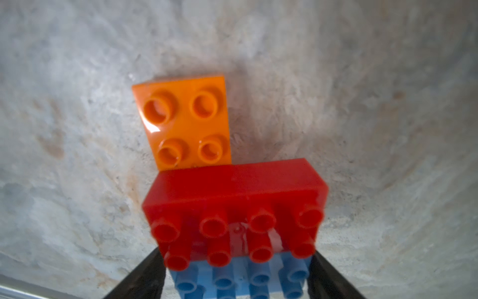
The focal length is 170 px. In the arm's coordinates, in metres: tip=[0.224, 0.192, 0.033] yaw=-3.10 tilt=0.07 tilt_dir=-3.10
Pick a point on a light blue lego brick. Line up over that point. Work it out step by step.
Light blue lego brick: at (289, 279)
Going straight down, the gripper lands at: (231, 220)
Error right in the picture ≈ 0.025 m
Error up in the picture ≈ 0.005 m, after correcting for the viewing angle (in raw pixels, the point is below the landing spot)
Picture right, in the arm's axes = (cos(yaw), sin(yaw)) = (cos(-3.10), sin(-3.10)) = (-0.999, -0.042)
Picture up, in the arm's axes = (-sin(yaw), cos(yaw)) = (0.042, -0.999)
Move = error right × picture right + error up × picture up = 0.025 × (-0.999, -0.042) + 0.005 × (0.042, -0.999) = (-0.025, -0.006) m
New position = tip + move = (0.224, 0.192) + (-0.025, -0.006) = (0.199, 0.186) m
Length of the move = √((-0.025)² + (-0.006)²) = 0.026 m
Lined up to begin with (within 0.02 m)? 0.026 ≥ 0.02, so no
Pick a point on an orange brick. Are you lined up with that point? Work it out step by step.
Orange brick: at (183, 107)
Going straight down, the gripper lands at: (231, 220)
Error right in the picture ≈ -0.020 m
Error up in the picture ≈ 0.075 m
Picture right, in the arm's axes = (cos(yaw), sin(yaw)) = (cos(-3.10), sin(-3.10)) = (-0.999, -0.042)
Picture up, in the arm's axes = (-sin(yaw), cos(yaw)) = (0.042, -0.999)
Move = error right × picture right + error up × picture up = -0.020 × (-0.999, -0.042) + 0.075 × (0.042, -0.999) = (0.023, -0.074) m
New position = tip + move = (0.224, 0.192) + (0.023, -0.074) = (0.247, 0.118) m
Length of the move = √(0.023² + (-0.074)²) = 0.077 m
Lined up (within 0.02 m)? 0.077 ≥ 0.02, so no
